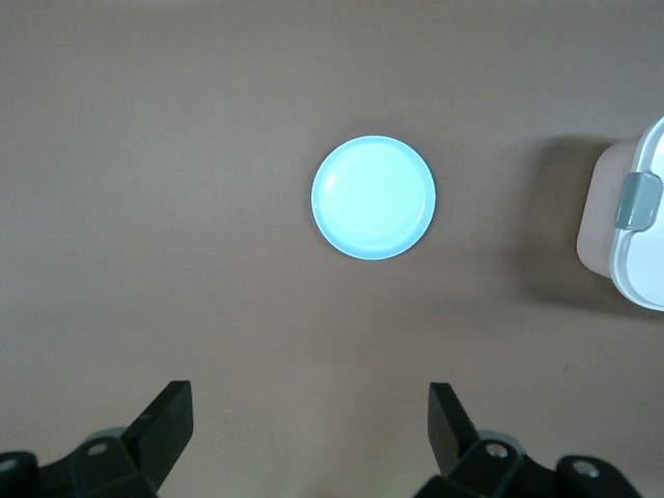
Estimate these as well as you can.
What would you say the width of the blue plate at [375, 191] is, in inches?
7.3 inches
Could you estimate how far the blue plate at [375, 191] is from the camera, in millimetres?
617 millimetres
